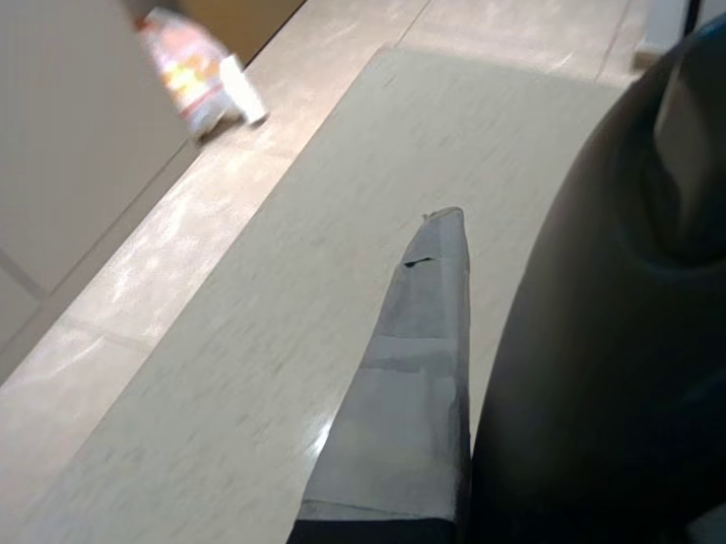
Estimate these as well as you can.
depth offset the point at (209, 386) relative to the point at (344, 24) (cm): -166
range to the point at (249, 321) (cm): 37
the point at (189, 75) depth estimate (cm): 172
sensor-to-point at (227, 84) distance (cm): 180
